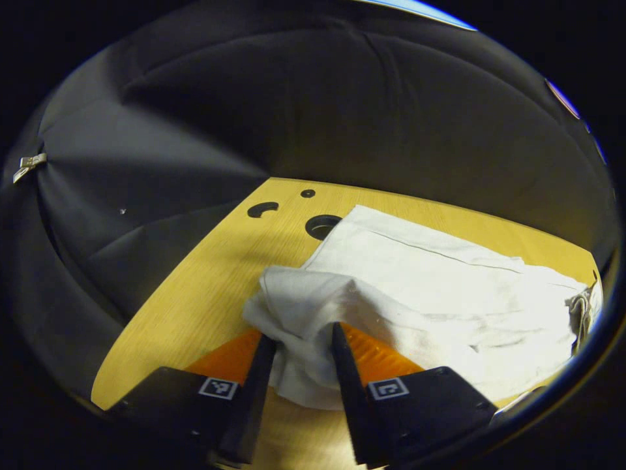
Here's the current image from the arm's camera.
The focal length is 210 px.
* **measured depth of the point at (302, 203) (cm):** 29.9
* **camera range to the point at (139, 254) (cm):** 33.3
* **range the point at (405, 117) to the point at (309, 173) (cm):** 18.0
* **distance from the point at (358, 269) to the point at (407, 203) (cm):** 17.0
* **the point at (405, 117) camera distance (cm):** 19.3
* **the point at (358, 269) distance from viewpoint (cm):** 20.0
